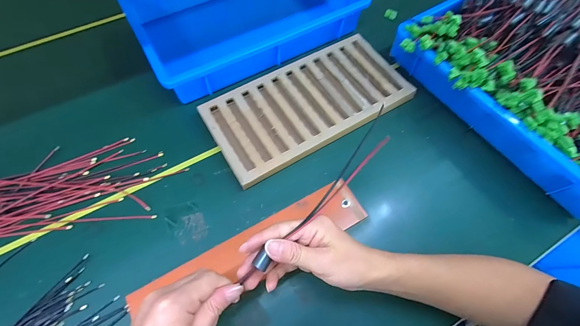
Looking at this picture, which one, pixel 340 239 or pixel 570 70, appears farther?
pixel 570 70

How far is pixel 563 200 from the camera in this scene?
0.412 m

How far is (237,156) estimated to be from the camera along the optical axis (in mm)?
435

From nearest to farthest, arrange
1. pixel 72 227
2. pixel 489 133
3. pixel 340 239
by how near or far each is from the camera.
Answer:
pixel 340 239 → pixel 72 227 → pixel 489 133

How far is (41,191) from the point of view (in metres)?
0.413

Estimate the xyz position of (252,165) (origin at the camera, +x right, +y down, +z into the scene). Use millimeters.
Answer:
(-59, 3, 430)

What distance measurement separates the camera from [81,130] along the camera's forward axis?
482 mm

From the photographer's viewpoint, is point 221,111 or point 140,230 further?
point 221,111

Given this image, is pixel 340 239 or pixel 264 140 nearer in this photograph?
pixel 340 239

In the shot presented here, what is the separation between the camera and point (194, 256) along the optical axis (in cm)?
38.9

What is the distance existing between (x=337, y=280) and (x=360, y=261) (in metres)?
0.032

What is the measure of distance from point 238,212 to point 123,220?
172 mm

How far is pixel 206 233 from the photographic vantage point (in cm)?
40.5

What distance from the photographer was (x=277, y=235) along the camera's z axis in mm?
289

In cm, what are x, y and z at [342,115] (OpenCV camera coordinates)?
(9.0, -8.4, 47.5)

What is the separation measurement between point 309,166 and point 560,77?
1.286 feet

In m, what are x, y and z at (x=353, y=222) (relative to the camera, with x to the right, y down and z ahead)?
(0.094, 0.089, 0.410)

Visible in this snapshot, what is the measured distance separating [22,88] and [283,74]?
493 millimetres

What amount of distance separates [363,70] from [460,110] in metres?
0.181

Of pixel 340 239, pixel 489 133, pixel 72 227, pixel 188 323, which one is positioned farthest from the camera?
pixel 489 133

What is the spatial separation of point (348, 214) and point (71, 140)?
49.3 cm

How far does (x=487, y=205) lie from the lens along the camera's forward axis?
0.439m

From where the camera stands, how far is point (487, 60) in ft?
1.402
